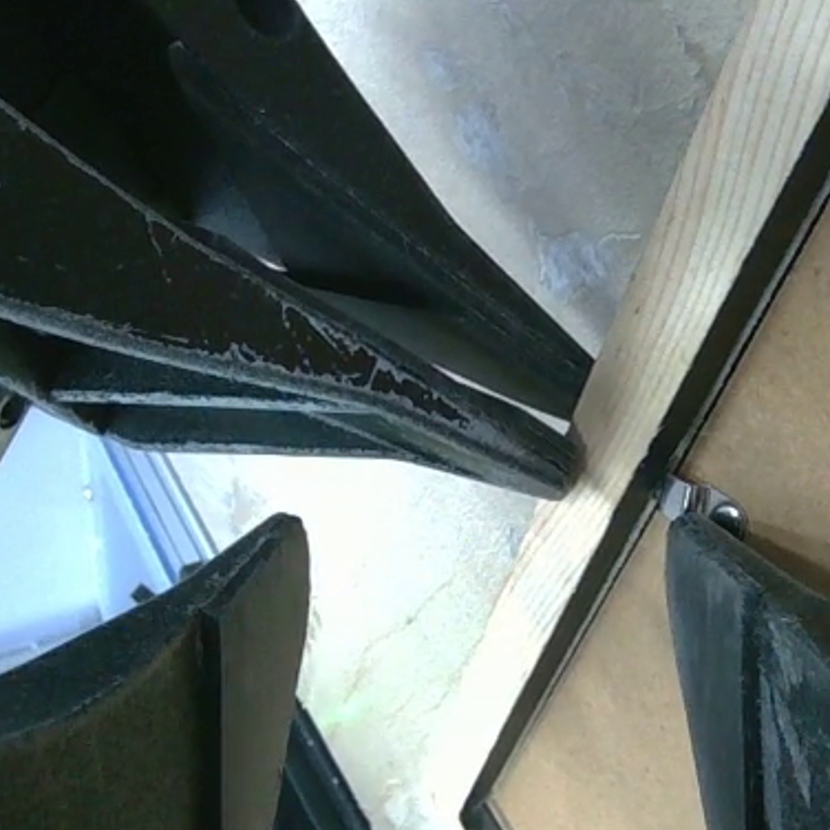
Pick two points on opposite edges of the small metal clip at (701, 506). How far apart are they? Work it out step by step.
Physical span ≈ 1.4 cm
Opposite edges: (663, 494), (746, 521)
Span in the image = √((746 - 663)² + (521 - 494)²) = 87 px
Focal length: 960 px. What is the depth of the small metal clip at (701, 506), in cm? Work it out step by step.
Depth = focal length · physical span / span in the image = 960 · 1.4 / 87 = 15.4 cm
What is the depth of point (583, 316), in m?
0.178
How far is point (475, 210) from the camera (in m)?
0.198
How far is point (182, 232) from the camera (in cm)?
10.9
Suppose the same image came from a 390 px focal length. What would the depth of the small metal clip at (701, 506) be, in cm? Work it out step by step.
Depth = focal length · physical span / span in the image = 390 · 1.4 / 87 = 6.3 cm
